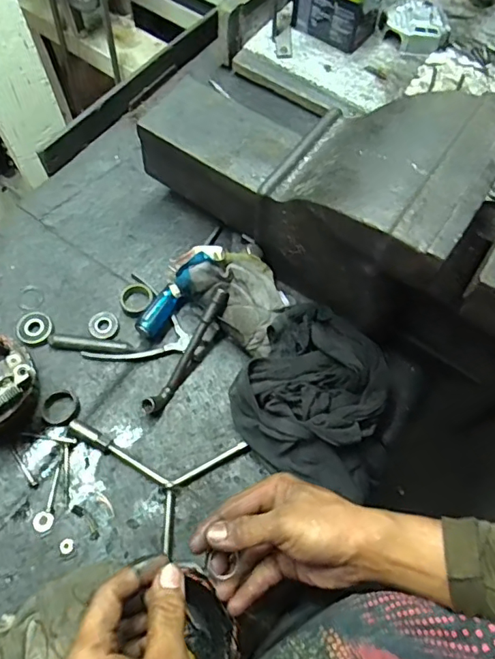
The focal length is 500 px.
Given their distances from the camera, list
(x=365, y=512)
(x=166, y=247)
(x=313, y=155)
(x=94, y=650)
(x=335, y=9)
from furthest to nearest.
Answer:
(x=335, y=9) > (x=166, y=247) > (x=313, y=155) > (x=365, y=512) > (x=94, y=650)

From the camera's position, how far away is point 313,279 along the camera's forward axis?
1.924 feet

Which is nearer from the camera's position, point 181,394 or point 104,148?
point 181,394

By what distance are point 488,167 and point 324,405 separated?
0.921ft

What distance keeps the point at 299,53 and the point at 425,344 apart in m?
0.547

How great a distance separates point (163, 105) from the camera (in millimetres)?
596

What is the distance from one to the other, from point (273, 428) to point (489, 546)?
0.770 ft

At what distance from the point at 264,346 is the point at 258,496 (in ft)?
0.608

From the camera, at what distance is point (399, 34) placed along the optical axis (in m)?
0.803

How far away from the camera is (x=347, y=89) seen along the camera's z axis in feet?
2.568

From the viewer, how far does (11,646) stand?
491 mm

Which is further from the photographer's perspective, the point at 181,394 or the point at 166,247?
the point at 166,247

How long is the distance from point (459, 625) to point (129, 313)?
1.514ft

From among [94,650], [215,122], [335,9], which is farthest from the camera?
[335,9]

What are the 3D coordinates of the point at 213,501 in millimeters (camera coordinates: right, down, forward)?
(-37, 185, 567)

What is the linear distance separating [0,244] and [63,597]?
17.24 inches

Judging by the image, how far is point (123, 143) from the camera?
2.488 feet

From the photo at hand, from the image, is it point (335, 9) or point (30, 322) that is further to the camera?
point (335, 9)

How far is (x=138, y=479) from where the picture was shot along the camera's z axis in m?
0.575

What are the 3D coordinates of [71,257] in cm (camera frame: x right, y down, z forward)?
(-23.9, -9.9, 68.1)

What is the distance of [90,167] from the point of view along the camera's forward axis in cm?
74.2

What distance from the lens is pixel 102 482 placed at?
57.2 centimetres

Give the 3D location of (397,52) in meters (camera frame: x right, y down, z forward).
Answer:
(0.256, -0.471, 0.820)
